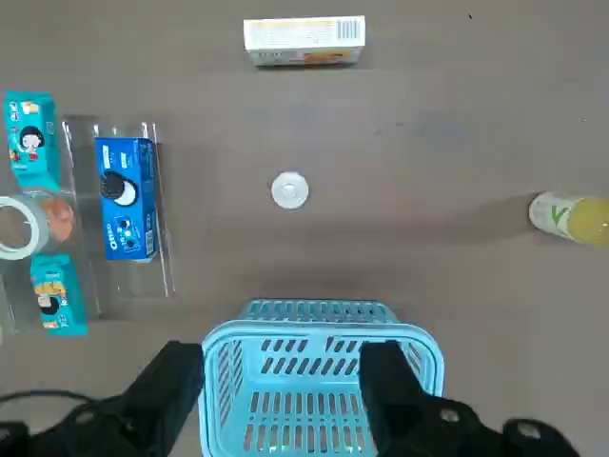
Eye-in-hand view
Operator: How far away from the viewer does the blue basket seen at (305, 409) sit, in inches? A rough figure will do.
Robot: about 24in
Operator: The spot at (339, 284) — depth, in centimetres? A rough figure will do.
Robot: about 64cm
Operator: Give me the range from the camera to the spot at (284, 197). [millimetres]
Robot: about 604mm
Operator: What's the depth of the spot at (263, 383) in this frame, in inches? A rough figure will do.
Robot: about 26in
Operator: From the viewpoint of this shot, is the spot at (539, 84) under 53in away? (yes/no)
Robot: yes
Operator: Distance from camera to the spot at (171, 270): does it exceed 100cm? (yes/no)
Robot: no
